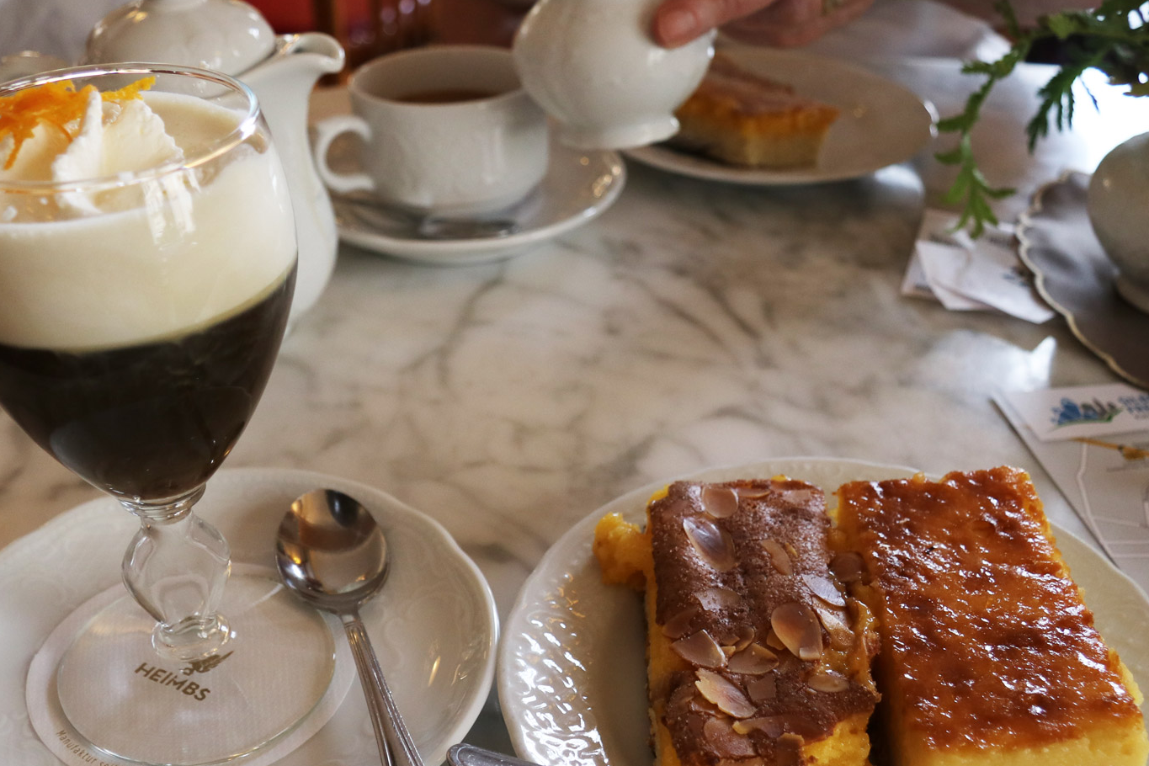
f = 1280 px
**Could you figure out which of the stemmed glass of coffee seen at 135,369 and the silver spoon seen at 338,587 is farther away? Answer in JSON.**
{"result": "silver spoon"}

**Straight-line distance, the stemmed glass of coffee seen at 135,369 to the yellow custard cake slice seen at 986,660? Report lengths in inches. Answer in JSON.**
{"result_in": 8.5}

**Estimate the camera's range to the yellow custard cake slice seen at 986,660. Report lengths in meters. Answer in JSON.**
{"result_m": 0.315}

